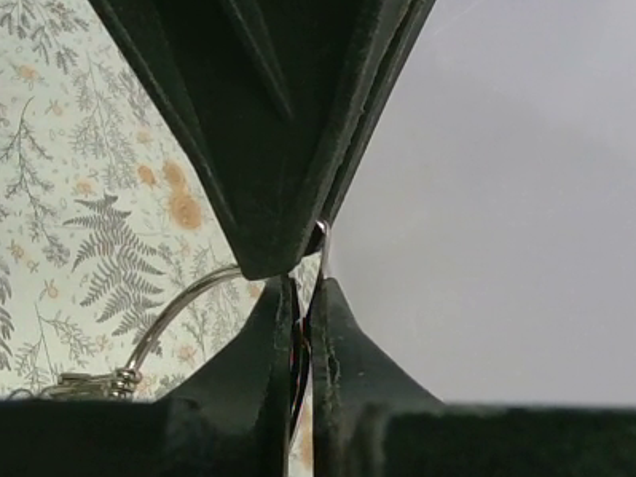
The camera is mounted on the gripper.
**Depth of the surface at (78, 224) from the viewer?**
0.540 m.

**Next, the distance between the surface at (56, 77) and the surface at (101, 145).**
0.076 m.

**distance camera the surface at (537, 286)**
0.699 m.

**Depth-wise, the surface at (56, 77) or the surface at (208, 114): which comes first?**
The surface at (208, 114).

**From the camera's point of view, is the surface at (101, 145) more than 1.3 m away? (Y/N)**
N.

**Tell me the distance from the camera to the surface at (630, 393).**
0.636 m.

**What's the distance between the surface at (537, 286) and the surface at (617, 10)?**
0.314 m.

**At what distance from the camera does the surface at (617, 10) appear?**
0.671 m.

